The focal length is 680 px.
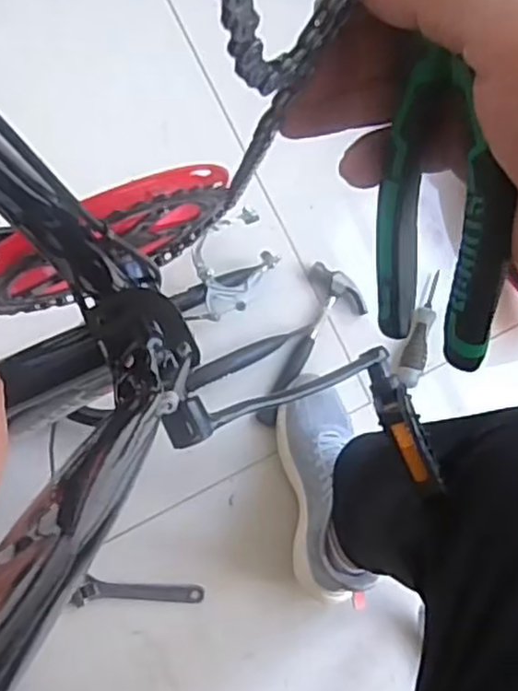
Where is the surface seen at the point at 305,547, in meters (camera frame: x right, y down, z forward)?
(0.057, 0.262, 0.845)

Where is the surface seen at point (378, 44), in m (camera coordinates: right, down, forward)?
(0.040, -0.100, 0.244)

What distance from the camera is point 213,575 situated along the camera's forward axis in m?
0.87

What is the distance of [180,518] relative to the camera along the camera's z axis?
874 mm

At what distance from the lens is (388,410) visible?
457 millimetres

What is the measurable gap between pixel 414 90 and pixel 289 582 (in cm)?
74.4

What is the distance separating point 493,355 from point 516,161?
752 mm

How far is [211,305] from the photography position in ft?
2.86

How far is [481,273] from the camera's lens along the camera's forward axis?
0.24 metres

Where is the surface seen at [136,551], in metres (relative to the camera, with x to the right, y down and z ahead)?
(-0.159, 0.272, 0.858)

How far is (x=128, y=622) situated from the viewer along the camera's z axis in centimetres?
85.2

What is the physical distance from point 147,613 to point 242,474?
0.712ft

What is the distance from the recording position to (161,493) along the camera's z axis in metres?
0.87

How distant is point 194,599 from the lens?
865mm

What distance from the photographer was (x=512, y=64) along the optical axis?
0.19 metres

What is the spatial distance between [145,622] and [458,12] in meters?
0.82
